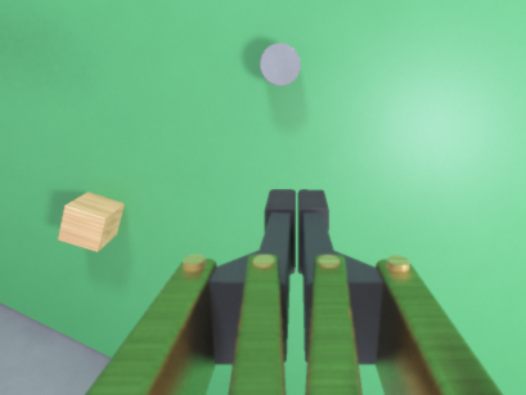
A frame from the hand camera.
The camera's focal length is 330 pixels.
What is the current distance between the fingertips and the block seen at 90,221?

35.1 cm.

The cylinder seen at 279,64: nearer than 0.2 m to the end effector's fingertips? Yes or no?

No.

